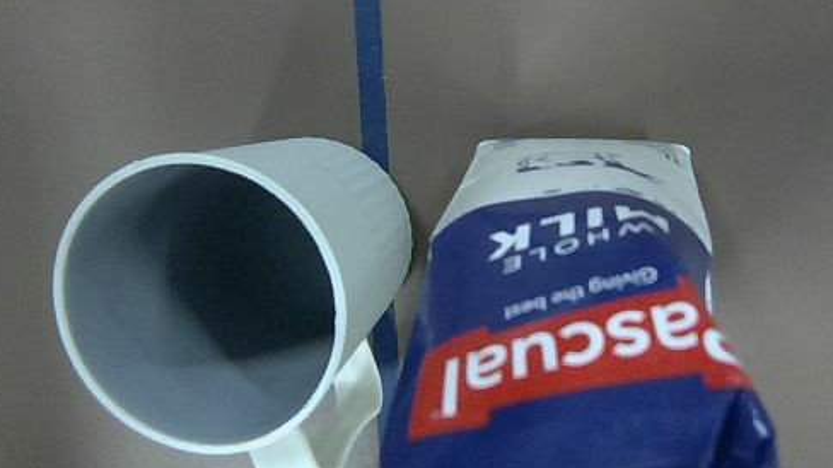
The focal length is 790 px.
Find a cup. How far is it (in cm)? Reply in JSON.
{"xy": [224, 279], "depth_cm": 28.5}
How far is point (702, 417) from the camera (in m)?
0.123
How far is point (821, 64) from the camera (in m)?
0.278
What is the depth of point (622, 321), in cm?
14.4
